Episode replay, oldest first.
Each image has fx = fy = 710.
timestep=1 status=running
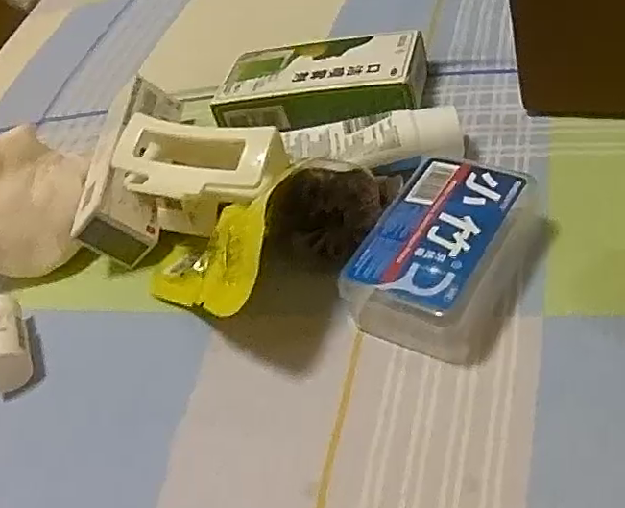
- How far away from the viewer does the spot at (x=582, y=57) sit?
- 32.0 centimeters
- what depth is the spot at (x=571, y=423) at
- 24.2 centimeters
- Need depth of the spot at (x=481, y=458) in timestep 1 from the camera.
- 24.4 centimeters
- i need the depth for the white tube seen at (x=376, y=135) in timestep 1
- 34.0 centimeters
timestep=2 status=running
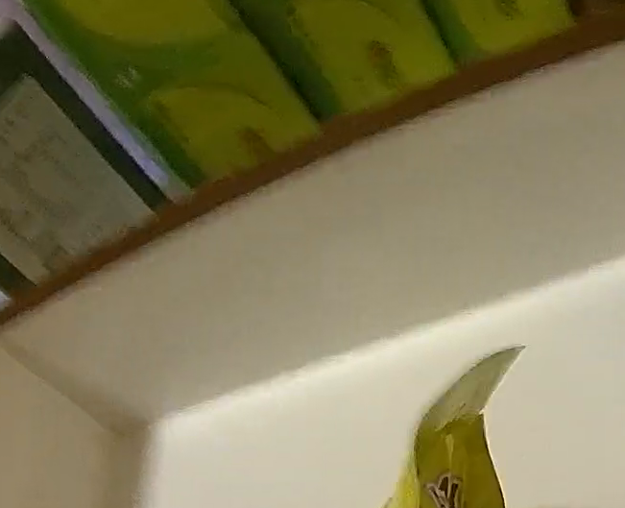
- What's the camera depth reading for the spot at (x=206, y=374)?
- 35.6 centimeters
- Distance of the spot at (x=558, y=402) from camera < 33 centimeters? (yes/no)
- yes
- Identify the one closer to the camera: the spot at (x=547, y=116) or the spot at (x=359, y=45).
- the spot at (x=547, y=116)
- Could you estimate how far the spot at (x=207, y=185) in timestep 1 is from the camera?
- 32.4 centimeters
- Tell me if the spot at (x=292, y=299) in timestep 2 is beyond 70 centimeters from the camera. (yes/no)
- no
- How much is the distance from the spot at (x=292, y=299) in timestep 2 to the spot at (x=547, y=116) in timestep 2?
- 13.5 centimeters
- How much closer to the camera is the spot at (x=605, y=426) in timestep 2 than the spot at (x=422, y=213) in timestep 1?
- 4.4 centimeters
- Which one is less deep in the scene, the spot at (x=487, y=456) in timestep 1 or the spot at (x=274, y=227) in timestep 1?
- the spot at (x=487, y=456) in timestep 1
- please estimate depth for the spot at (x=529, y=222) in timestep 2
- 27.8 centimeters
